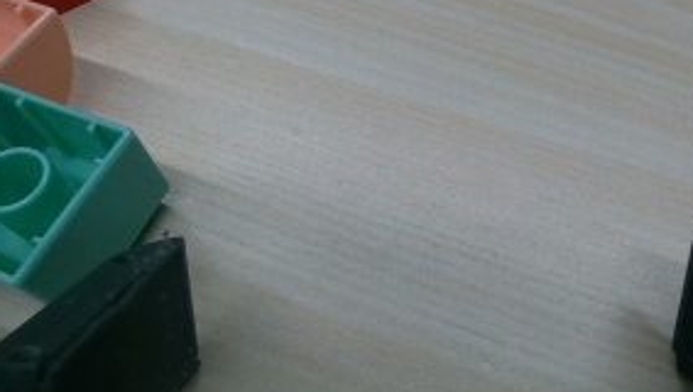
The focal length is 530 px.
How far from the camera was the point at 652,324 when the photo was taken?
96 mm

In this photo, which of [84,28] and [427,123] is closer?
[427,123]

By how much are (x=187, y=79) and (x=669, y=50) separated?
121 mm

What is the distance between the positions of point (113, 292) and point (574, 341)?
78 mm

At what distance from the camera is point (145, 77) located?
13.7cm

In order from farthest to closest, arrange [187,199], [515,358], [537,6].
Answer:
[537,6], [187,199], [515,358]

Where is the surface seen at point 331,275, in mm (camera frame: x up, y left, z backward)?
(-16, 3, -106)

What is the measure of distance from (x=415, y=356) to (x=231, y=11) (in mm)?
103

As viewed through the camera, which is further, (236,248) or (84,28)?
(84,28)

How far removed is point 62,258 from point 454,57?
9.7cm

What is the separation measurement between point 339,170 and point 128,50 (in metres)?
0.07

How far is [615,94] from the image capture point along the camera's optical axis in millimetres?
125

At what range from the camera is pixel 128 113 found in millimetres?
131

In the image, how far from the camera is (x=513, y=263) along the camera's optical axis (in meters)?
0.10

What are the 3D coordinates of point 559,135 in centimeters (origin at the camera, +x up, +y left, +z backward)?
(1.4, -4.9, -11.9)

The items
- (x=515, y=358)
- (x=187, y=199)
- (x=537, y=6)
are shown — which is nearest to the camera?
(x=515, y=358)

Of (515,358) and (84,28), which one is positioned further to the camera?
(84,28)

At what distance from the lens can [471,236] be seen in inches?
4.25

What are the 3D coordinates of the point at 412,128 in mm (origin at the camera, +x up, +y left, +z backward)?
(15, -16, -123)

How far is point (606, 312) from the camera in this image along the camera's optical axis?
98mm

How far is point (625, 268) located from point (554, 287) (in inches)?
0.61

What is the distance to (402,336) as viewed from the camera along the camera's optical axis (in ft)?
0.32

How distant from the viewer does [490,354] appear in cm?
9.6
